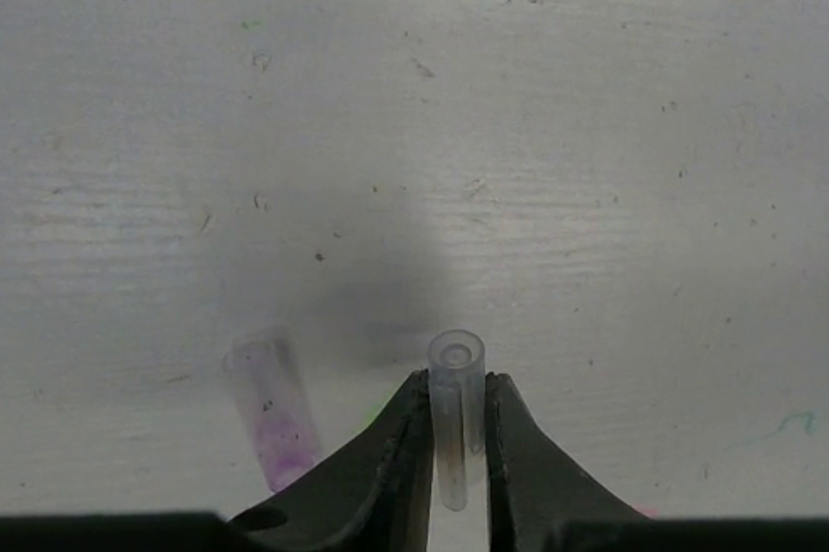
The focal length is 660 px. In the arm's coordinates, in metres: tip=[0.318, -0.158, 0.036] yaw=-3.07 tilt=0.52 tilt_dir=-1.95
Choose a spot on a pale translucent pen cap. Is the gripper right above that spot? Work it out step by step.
Pale translucent pen cap: pixel (465, 369)
Going straight down, the gripper lands at: (464, 381)
Gap right in the image ≈ -0.001 m
Gap up in the image ≈ 0.004 m
Image right, in the arm's axes = (cos(yaw), sin(yaw)) = (cos(-3.07), sin(-3.07)) = (-0.997, -0.072)
Image up, in the arm's axes = (-sin(yaw), cos(yaw)) = (0.072, -0.997)
Move = gap right * image right + gap up * image up = -0.001 * (-0.997, -0.072) + 0.004 * (0.072, -0.997) = (0.001, -0.004) m
Goal = tip + move = (0.318, -0.158) + (0.001, -0.004) = (0.319, -0.162) m
Distance to move = sqrt(0.001^2 + (-0.004)^2) = 0.004 m
Lined up (within 0.02 m)? 0.004 < 0.02, so yes
